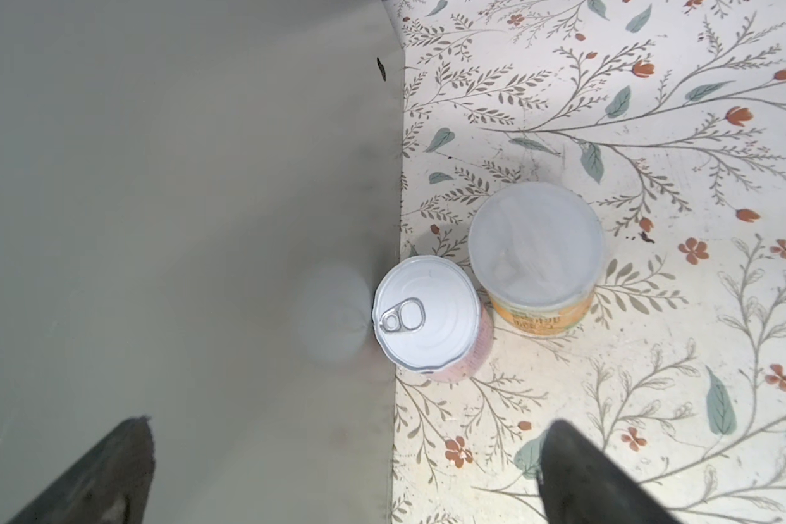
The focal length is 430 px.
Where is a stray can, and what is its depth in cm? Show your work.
Location: (433, 328)
Edges: (400, 263), (459, 379)
Size in the image = sqrt((459 - 400)^2 + (379 - 263)^2) = 130 px
True size: about 9.3 cm
Depth = focal length * true size / size in the image = 430 * 9.3 / 130 = 30.8 cm
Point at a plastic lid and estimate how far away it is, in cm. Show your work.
Location: (534, 230)
Edges: (536, 182), (536, 309)
Size in the image = 309 - 182 = 127 px
True size: about 7.3 cm
Depth = focal length * true size / size in the image = 430 * 7.3 / 127 = 24.7 cm
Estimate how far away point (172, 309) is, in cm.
14.9
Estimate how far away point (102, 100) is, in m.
0.133
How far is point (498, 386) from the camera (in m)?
0.307
